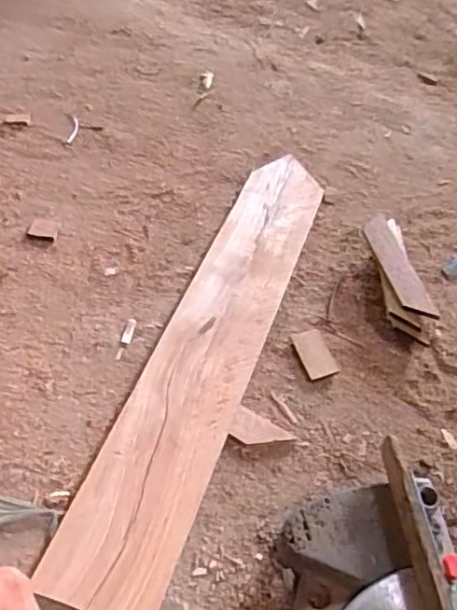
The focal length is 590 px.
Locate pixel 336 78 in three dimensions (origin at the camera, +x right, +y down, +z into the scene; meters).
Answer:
(0.194, -0.405, 1.073)

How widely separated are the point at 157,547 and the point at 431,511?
242 millimetres

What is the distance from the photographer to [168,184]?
867 mm

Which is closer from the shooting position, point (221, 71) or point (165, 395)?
point (165, 395)

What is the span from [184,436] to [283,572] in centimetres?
16.0

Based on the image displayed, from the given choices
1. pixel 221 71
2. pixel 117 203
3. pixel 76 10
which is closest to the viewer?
pixel 117 203

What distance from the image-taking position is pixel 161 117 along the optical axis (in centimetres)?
96.0

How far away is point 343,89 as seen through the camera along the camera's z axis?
105.6 centimetres

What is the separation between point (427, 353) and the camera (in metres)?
0.666

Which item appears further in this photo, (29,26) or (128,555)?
(29,26)

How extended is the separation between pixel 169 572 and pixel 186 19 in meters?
1.081

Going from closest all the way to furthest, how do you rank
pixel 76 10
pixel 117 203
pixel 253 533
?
pixel 253 533 → pixel 117 203 → pixel 76 10

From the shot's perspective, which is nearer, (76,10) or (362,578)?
(362,578)

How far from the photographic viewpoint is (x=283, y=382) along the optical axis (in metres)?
0.650

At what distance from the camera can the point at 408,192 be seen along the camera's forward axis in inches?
33.89

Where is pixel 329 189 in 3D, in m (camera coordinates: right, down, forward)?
(0.146, -0.165, 0.853)

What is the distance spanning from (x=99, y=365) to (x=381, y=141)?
0.582 m

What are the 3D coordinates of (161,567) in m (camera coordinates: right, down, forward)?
(-0.058, 0.229, 0.509)

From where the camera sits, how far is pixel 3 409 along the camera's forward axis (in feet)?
2.041

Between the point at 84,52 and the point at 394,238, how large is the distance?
0.677m

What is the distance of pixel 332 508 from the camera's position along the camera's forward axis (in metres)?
0.513

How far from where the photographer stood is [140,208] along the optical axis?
0.833 m

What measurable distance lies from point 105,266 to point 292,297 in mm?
241
